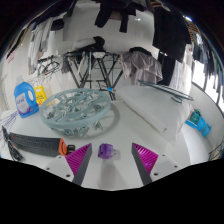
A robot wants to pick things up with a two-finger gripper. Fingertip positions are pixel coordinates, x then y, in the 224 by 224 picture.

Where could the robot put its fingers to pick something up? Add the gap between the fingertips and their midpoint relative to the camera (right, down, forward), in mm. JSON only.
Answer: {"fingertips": [[97, 161], [114, 149]], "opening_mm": 58, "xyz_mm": [-14, 109, 201]}

